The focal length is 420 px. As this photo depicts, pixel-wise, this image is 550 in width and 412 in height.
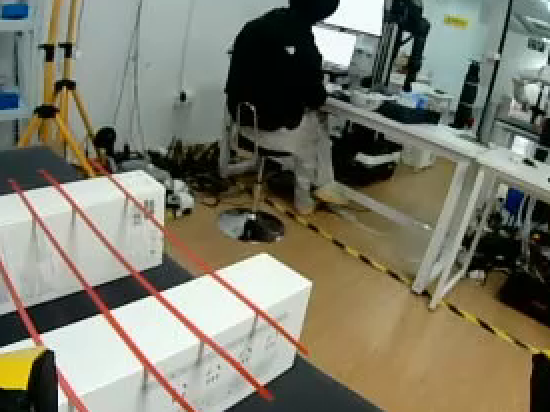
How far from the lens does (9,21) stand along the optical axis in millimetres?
1438

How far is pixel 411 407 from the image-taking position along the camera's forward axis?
1.294 meters

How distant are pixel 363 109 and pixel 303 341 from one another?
109.7 centimetres

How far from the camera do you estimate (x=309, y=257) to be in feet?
7.002

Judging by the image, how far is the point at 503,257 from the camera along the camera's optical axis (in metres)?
2.359

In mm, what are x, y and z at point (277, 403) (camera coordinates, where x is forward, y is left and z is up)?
(370, 0, -187)

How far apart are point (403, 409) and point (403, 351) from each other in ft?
1.027

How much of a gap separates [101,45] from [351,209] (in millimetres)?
1935

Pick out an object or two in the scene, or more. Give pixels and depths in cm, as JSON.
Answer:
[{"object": "blocks", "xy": [125, 403], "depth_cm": 24.6}]

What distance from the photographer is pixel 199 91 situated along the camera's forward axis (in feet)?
10.207

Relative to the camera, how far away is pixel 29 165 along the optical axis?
71.7 centimetres

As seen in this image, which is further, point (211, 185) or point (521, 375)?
point (211, 185)

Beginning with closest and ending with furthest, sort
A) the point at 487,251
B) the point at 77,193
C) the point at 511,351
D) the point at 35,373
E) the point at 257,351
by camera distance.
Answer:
the point at 35,373
the point at 257,351
the point at 77,193
the point at 511,351
the point at 487,251

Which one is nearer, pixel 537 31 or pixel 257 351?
pixel 257 351

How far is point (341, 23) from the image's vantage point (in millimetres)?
2355

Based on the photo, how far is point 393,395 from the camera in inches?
52.90

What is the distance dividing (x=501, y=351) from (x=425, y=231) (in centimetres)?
94.0

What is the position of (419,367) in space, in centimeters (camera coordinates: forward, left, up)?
(148.6, -54.7, -63.2)
